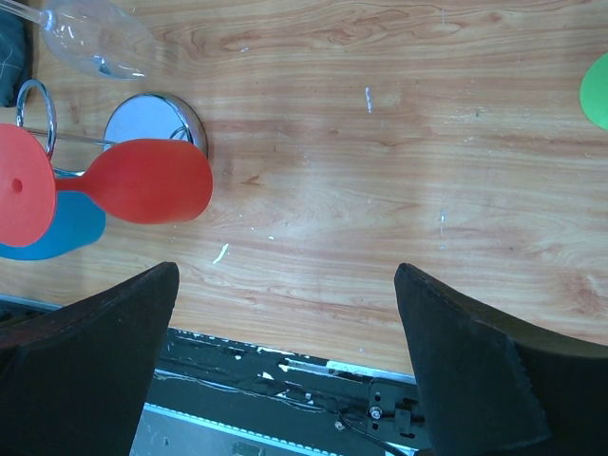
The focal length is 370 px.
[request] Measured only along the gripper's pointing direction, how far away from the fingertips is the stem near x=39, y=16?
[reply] ~24.1 cm
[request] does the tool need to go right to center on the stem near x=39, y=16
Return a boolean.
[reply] false
